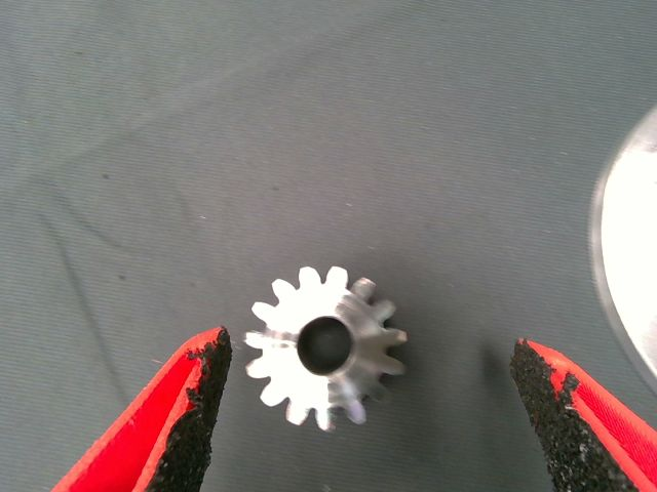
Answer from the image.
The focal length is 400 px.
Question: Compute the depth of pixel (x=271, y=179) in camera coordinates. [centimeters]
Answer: 13.4 cm

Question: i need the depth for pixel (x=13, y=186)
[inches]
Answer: 5.2 in

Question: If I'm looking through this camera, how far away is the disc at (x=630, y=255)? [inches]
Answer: 4.8 in

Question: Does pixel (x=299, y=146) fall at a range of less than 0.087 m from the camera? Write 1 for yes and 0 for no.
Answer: 0

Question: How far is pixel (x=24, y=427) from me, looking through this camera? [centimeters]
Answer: 12.0 cm

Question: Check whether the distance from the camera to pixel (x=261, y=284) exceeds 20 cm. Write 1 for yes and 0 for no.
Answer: 0

